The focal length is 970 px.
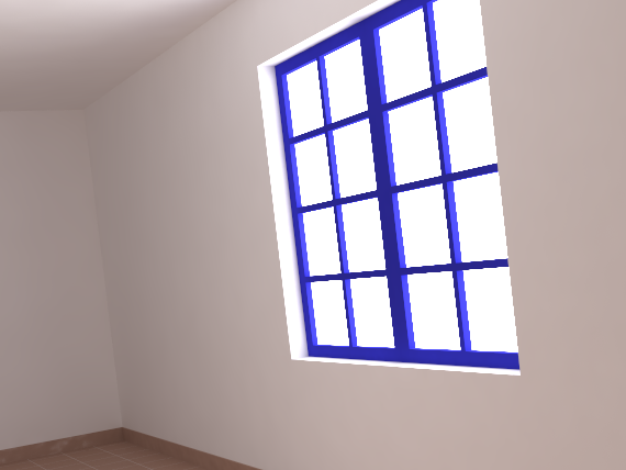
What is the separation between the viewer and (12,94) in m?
6.61

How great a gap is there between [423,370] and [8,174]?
4387 millimetres

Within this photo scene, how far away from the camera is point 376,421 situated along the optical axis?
161 inches

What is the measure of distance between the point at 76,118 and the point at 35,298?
1373 millimetres

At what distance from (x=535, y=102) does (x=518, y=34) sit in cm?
23

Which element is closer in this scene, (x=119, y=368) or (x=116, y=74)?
(x=116, y=74)

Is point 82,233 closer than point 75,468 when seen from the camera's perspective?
No

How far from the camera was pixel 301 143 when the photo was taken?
486 cm

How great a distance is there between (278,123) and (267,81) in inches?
8.1

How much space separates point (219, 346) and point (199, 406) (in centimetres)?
57

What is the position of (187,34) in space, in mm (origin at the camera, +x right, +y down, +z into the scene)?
(-692, -1104, 5488)

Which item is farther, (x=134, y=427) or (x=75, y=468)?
(x=134, y=427)

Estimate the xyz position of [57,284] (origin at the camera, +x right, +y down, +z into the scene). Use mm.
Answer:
(-1869, 370, 7222)

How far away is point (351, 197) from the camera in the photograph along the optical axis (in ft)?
14.1

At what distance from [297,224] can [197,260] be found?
113 centimetres

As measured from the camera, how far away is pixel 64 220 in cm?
728

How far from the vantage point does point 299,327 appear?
4.77 m

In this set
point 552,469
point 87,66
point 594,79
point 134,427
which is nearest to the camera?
point 594,79

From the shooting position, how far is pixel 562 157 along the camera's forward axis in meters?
2.97

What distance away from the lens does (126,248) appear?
6839 millimetres

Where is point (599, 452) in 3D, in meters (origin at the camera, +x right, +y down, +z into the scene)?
(0.88, 0.67, 2.93)

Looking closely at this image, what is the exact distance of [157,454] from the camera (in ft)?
21.6

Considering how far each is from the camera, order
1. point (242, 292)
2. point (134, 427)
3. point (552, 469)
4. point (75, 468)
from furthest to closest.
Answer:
point (134, 427), point (75, 468), point (242, 292), point (552, 469)
